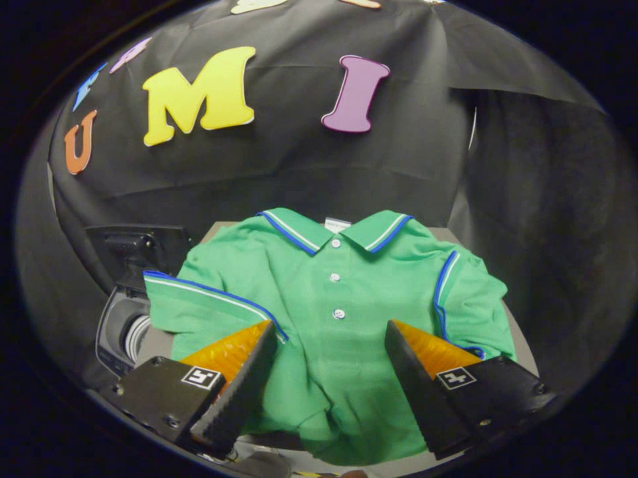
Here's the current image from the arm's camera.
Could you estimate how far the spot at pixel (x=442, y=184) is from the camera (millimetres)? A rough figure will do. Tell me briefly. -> 533 millimeters, roughly.
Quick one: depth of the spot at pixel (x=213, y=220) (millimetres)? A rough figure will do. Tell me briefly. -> The camera is 661 millimeters from the spot at pixel (x=213, y=220).
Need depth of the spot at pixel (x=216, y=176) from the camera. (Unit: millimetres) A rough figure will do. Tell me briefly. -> About 553 millimeters.
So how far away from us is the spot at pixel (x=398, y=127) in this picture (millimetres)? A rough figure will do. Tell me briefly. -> It's about 466 millimeters away.
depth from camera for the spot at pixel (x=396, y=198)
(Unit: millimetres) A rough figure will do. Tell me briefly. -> It's about 602 millimeters away.
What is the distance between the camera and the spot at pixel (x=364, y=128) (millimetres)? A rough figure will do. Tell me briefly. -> Its depth is about 486 millimeters.
